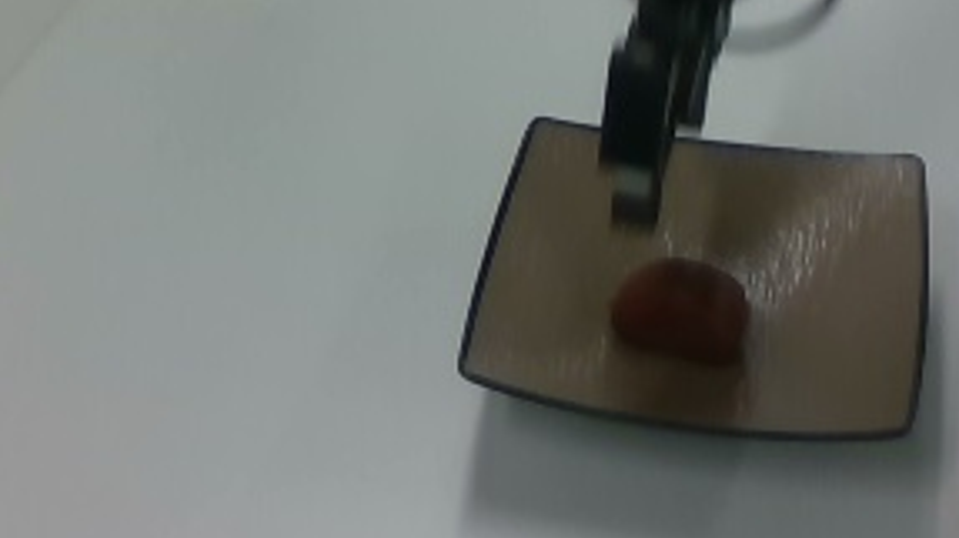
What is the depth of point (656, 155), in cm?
88.9
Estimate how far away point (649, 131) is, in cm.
88.4
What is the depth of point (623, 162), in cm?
89.5
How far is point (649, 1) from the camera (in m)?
0.892
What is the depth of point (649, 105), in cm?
87.9
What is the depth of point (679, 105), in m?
0.910
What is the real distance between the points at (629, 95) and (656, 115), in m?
0.014
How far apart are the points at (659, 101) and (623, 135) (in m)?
0.042
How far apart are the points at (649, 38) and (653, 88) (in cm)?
2.9
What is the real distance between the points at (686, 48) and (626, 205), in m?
0.077
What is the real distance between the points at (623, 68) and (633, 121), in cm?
2.5
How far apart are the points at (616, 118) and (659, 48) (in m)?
0.036
